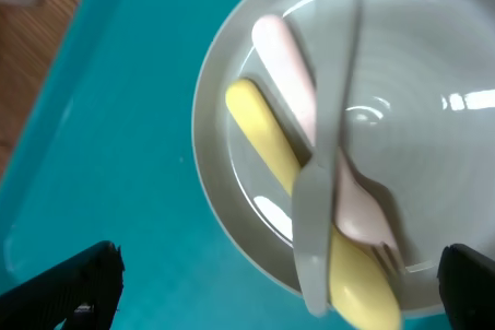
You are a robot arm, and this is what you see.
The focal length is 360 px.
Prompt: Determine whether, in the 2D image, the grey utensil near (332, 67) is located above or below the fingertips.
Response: above

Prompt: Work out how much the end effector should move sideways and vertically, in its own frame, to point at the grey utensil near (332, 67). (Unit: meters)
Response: 0.027 meters right / 0.024 meters up

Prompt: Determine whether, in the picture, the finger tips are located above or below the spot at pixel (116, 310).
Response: above

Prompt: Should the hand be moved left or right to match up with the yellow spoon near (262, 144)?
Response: left

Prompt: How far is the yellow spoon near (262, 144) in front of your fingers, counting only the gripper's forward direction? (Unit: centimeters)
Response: 10.6 centimeters

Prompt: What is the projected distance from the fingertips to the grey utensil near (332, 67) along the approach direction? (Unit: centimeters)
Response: 11.5 centimeters

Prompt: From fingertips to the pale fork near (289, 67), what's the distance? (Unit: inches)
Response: 4.8 inches

